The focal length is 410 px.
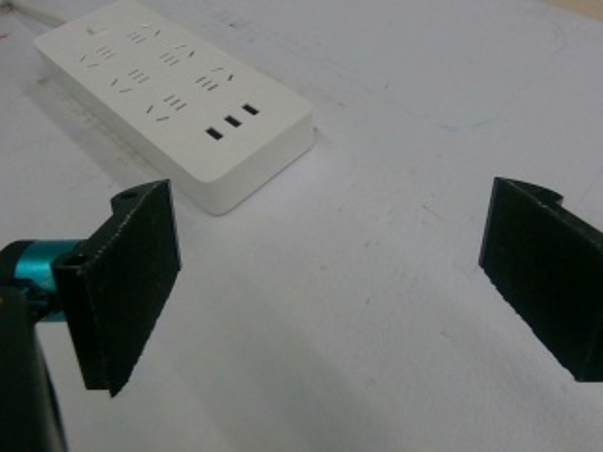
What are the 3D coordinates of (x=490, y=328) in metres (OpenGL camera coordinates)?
(0.090, -0.049, -0.194)

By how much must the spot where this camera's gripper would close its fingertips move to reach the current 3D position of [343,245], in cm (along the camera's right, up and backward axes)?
(1.5, -0.4, -11.1)

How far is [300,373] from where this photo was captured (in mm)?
185

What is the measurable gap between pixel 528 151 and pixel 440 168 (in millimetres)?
60

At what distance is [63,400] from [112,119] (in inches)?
6.72

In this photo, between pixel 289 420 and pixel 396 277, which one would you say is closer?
pixel 289 420

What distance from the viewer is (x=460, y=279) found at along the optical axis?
0.689ft

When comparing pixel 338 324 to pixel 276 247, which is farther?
pixel 276 247

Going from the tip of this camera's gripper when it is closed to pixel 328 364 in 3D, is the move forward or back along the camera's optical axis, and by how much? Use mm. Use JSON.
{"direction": "forward", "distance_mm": 74}

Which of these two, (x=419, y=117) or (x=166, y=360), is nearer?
(x=166, y=360)

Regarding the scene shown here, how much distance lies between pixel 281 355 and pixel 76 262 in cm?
13.2

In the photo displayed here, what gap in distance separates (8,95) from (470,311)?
1.177ft

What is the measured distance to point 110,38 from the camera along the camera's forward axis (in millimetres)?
299

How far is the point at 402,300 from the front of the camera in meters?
0.204

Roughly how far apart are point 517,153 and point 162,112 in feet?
0.730

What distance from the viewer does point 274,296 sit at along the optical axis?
20.7cm

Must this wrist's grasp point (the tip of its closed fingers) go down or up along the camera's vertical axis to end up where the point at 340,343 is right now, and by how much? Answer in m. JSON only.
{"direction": "down", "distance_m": 0.049}

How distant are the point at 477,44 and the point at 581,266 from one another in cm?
31.1

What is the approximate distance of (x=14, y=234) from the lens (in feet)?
0.771

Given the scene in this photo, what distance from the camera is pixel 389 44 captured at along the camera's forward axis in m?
0.334

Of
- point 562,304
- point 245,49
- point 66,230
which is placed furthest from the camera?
point 245,49

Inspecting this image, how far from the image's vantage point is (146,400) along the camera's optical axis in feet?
0.592

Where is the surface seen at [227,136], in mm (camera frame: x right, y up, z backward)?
(-42, 51, -233)

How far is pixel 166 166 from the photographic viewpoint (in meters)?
0.241

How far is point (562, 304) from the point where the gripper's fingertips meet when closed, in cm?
5.5

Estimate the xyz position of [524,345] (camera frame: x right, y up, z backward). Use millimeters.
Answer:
(103, -55, -189)

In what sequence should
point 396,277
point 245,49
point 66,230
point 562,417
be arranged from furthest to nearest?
point 245,49 > point 66,230 > point 396,277 > point 562,417
